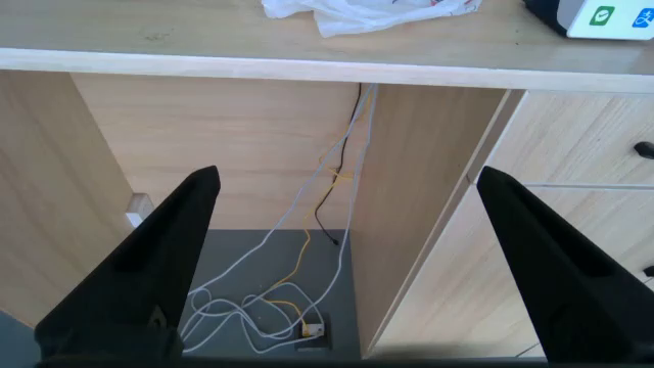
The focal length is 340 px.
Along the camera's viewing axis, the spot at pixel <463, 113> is 423 mm out.
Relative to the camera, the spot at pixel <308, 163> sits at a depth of 1046 mm.
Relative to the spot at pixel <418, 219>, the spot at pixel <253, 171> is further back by 499 mm.
